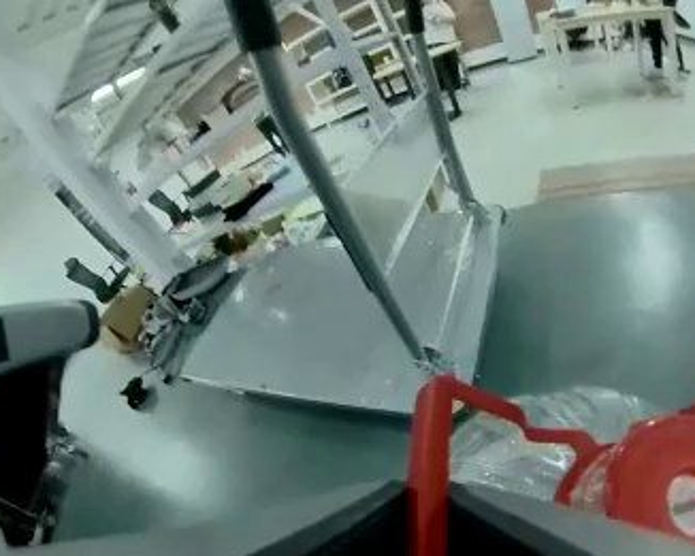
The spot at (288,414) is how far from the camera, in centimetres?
Roughly 95.4 centimetres.

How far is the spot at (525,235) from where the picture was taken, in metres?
Looks like 0.953 metres.

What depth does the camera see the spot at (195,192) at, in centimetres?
Roughly 227.8 centimetres.

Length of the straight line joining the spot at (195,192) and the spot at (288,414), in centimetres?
I'd say 189.7 centimetres.

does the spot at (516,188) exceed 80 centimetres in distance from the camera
yes

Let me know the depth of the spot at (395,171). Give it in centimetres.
The spot at (395,171) sits about 51.2 centimetres away.

